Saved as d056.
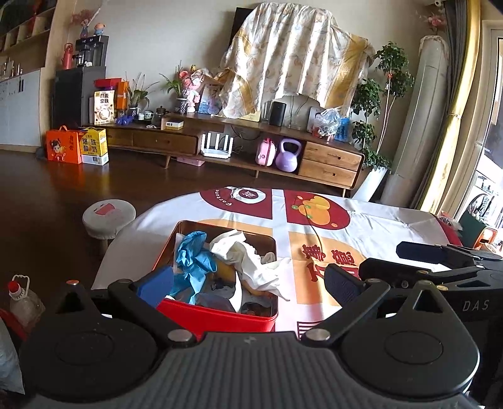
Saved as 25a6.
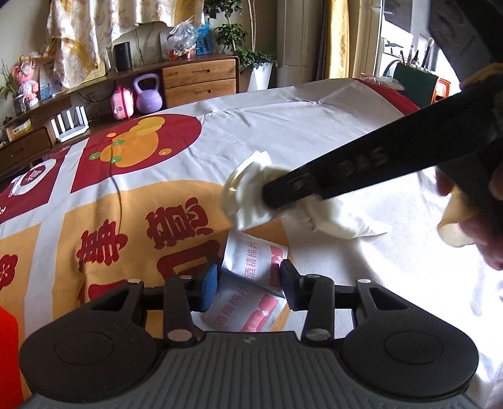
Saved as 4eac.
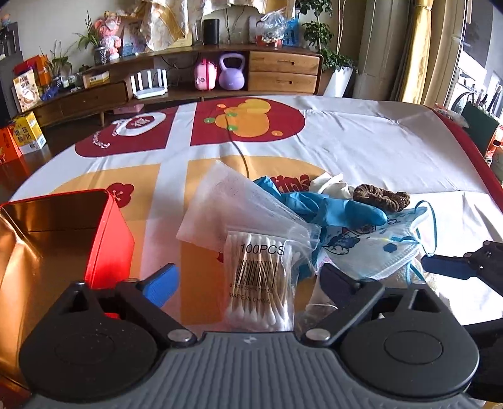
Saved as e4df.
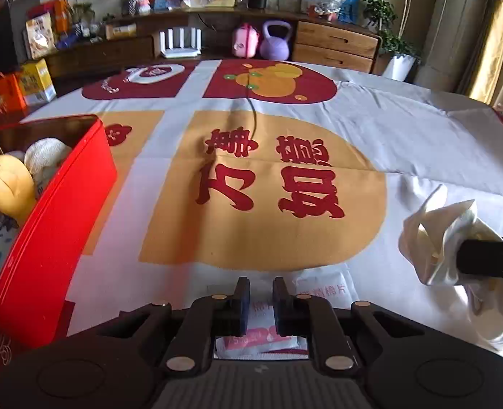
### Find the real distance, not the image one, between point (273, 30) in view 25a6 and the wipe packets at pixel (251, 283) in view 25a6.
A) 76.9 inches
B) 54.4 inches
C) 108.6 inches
A

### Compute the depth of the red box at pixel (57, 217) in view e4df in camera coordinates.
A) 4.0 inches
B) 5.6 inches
B

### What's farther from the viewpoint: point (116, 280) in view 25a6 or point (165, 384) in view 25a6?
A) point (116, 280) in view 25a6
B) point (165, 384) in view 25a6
A

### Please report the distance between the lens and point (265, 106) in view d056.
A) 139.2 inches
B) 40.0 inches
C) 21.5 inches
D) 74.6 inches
D

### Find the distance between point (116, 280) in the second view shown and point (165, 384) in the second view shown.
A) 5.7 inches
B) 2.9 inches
A

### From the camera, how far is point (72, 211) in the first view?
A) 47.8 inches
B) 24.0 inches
A

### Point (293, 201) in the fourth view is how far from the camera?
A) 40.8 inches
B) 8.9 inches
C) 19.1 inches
B

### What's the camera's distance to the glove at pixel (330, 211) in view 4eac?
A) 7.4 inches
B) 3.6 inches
A

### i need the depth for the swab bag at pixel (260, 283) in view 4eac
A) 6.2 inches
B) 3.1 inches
A

